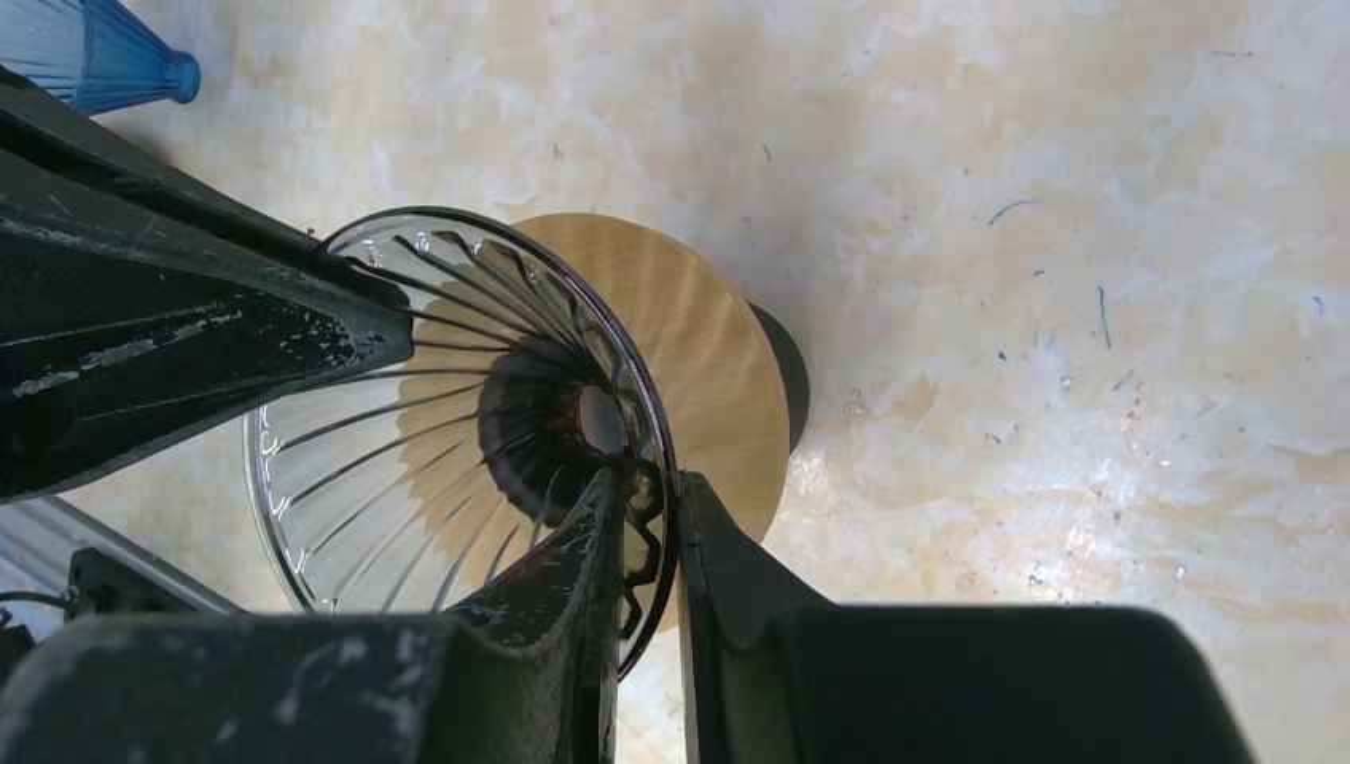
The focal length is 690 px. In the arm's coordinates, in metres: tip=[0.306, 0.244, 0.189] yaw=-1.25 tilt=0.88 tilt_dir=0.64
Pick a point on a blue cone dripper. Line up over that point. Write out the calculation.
Blue cone dripper: at (77, 43)
Going straight down, the gripper lands at: (797, 415)
Error right in the image ≈ -0.359 m
Error up in the image ≈ 0.184 m
Image right, in the arm's axes = (cos(yaw), sin(yaw)) = (cos(-1.25), sin(-1.25)) = (0.315, -0.949)
Image up, in the arm's axes = (-sin(yaw), cos(yaw)) = (0.949, 0.315)
Move = error right × image right + error up × image up = -0.359 × (0.315, -0.949) + 0.184 × (0.949, 0.315) = (0.062, 0.399) m
New position = tip + move = (0.306, 0.244) + (0.062, 0.399) = (0.368, 0.643) m
Length of the move = √(0.062² + 0.399²) = 0.404 m
Lined up to begin with (within 0.02 m)? 0.404 ≥ 0.02, so no
